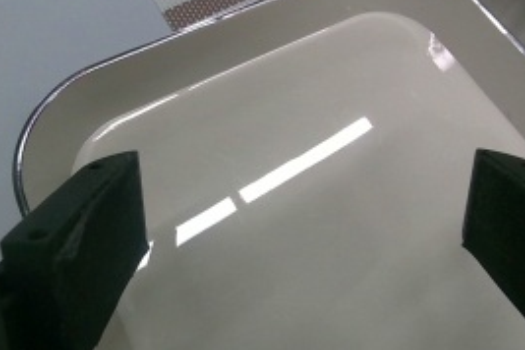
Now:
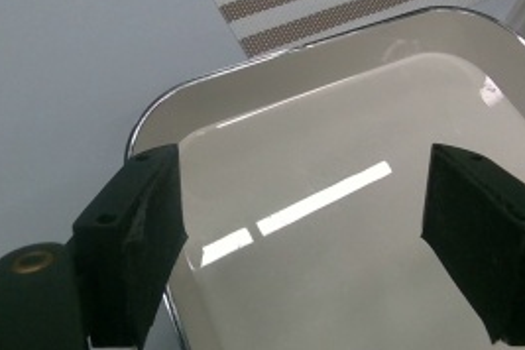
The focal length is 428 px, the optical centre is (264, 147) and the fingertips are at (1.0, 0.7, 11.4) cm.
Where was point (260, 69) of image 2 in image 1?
[178, 44]
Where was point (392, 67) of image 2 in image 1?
[332, 31]
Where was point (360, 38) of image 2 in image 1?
[295, 0]
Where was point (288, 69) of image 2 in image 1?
[212, 41]
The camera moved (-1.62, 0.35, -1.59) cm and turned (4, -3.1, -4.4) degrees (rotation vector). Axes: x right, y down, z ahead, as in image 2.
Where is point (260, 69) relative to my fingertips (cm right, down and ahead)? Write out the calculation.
Same point in image 1: (178, 44)
Lens distortion: small
Without the rotation = (178, 44) rotated by (-4, 3.1, 4.4) degrees = (210, 71)
Shift in x = 210 - 260 = -50 px
Pixels from centre = 210 - 264 = -54 px
Depth = (focal length * move right - pixels from centre * move ahead) / shift = (428 * (-1.62) - (-54) * (-1.59)) / (-50) = (-693.36 - 85.86) / (-50) = -779.22 / (-50) = 15.6 cm
Right of the camera = (x - centre x) * depth / focal length = (260 - 264) * 15.6 / 428 = -0.1 cm
Down from the camera = (y - centre y) * depth / focal length = (69 - 147) * 15.6 / 428 = -2.8 cm
From the fingertips = (right, down, depth) - fingertips = (-0.1, -2.8, 15.6) - (1.0, 0.7, 11.4) = (-1.1, -3.5, 4.2) cm
Would closing now pinch that exact spot? no
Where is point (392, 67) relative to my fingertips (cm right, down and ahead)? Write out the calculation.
Same point in image 1: (332, 31)
Lens distortion: small
Without the rotation = (332, 31) rotated by (-4, 3.1, 4.4) degrees = (362, 68)
Shift in x = 362 - 392 = -30 px
Pixels from centre = 362 - 264 = 98 px
Depth = (focal length * move right - pixels from centre * move ahead) / shift = (428 * (-1.62) - 98 * (-1.59)) / (-30) = (-693.36 - (-155.82)) / (-30) = -537.54 / (-30) = 17.9 cm
Right of the camera = (x - centre x) * depth / focal length = (392 - 264) * 17.9 / 428 = 5.4 cm
Down from the camera = (y - centre y) * depth / focal length = (67 - 147) * 17.9 / 428 = -3.3 cm
From the fingertips = (right, down, depth) - fingertips = (5.4, -3.3, 17.9) - (1.0, 0.7, 11.4) = (4.4, -4.0, 6.5) cm
Would closing now pinch that exact spot? no
